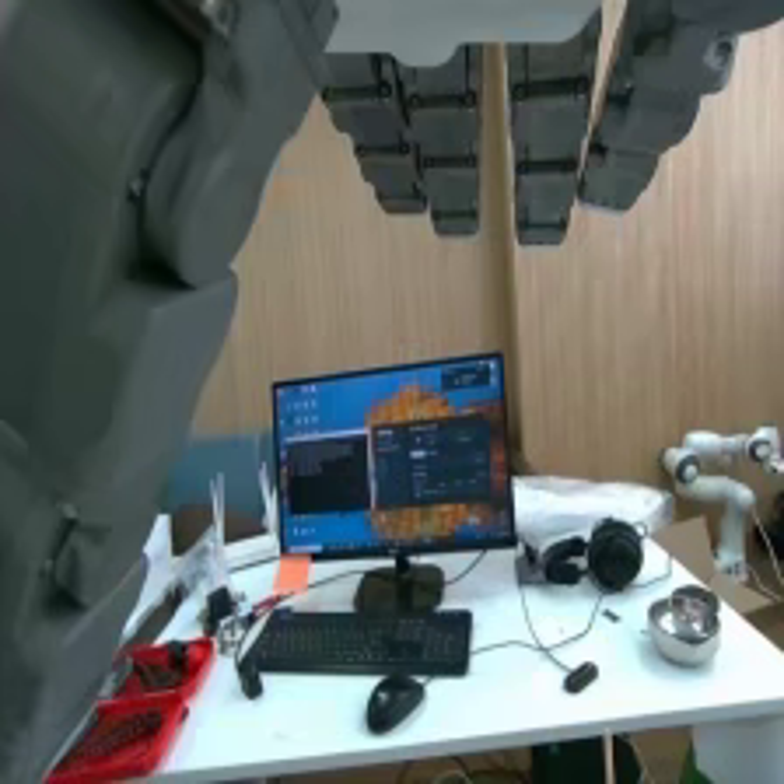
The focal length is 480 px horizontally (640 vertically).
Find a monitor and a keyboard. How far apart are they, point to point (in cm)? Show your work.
Monitor: pixel (400, 460), depth ≈ 107.9 cm
Keyboard: pixel (337, 642), depth ≈ 94.0 cm
Offset in the image plane ≈ 28.4 cm
Depth offset = 107.9 - 94.0 = 13.9 cm
Total distance = √(offset in the image plane² + depth offset²) = √(28.4² + 13.9²) = 31.6 cm
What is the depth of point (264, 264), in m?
2.767
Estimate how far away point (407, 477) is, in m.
1.075
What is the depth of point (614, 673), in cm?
78.4
